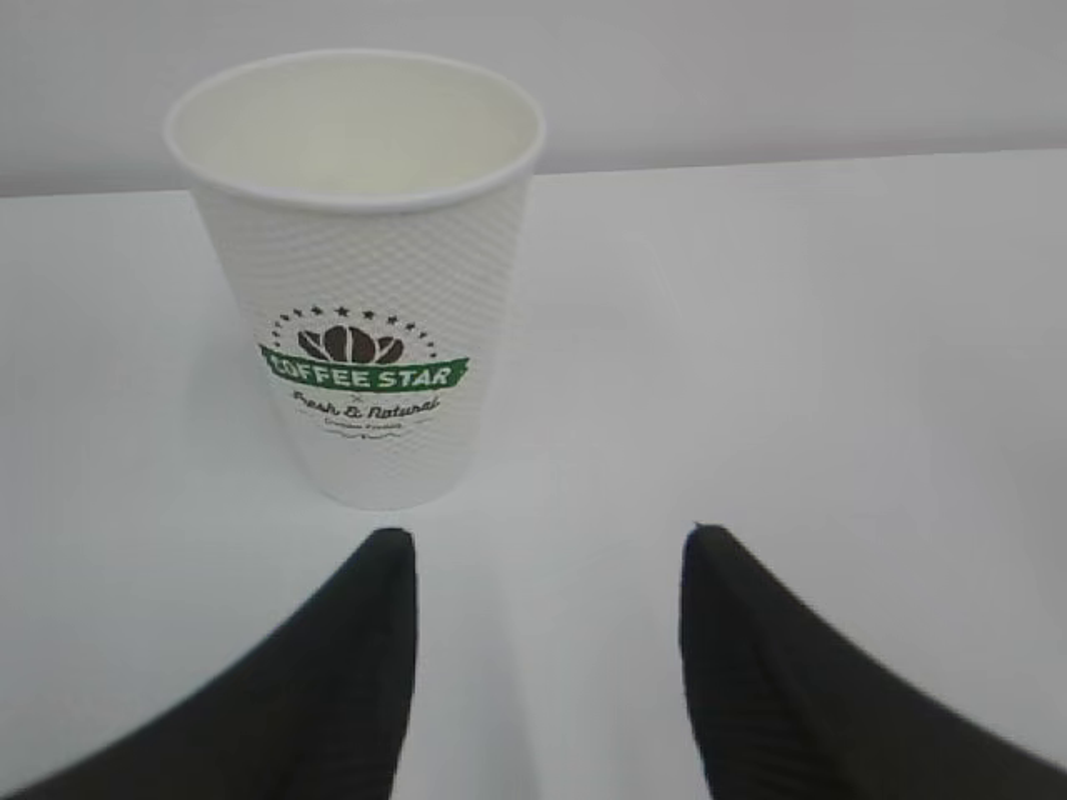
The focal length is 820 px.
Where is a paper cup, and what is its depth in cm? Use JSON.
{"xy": [364, 275], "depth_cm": 18.6}
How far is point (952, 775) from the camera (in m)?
0.061
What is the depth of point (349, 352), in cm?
20.7
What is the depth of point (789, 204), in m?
0.420
